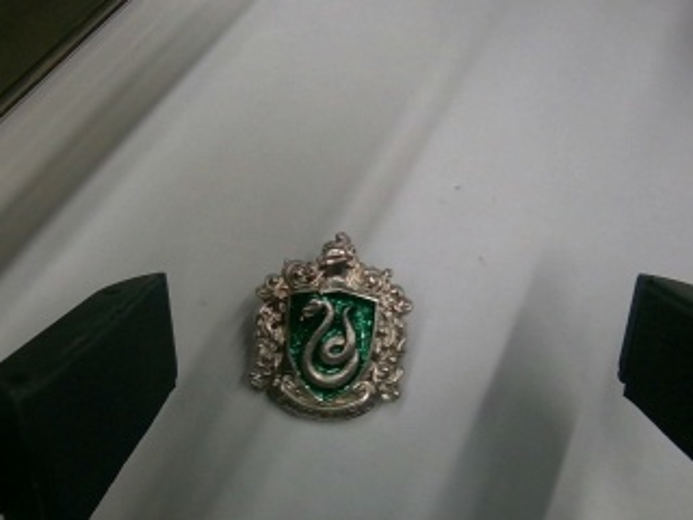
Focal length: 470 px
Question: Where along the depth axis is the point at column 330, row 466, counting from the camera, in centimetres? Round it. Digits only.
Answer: 10

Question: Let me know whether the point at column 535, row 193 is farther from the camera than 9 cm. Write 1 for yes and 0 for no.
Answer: 1

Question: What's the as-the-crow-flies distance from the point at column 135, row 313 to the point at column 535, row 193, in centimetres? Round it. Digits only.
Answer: 11

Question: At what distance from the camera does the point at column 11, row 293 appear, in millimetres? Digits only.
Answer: 112

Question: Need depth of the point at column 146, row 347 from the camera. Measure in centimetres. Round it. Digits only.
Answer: 8

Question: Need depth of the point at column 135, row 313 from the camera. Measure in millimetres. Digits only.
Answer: 75

